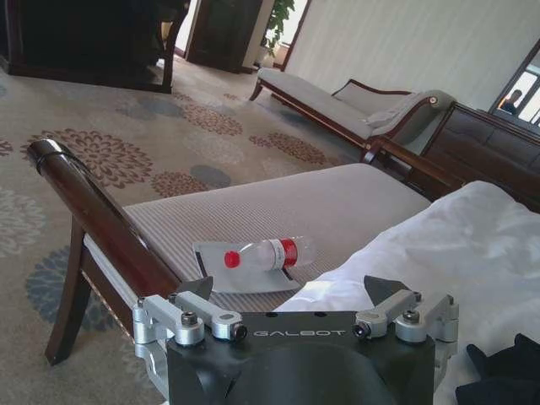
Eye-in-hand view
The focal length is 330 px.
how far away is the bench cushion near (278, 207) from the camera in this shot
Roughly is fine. Estimated at 0.97 metres.
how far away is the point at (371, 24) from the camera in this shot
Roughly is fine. Estimated at 3.45 metres.
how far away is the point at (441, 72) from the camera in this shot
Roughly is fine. Estimated at 3.16 metres.
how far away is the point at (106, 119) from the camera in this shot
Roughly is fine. Estimated at 1.99 metres.
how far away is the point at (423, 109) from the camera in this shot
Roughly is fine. Estimated at 2.73 metres.
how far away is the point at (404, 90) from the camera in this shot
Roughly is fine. Estimated at 3.38 metres.
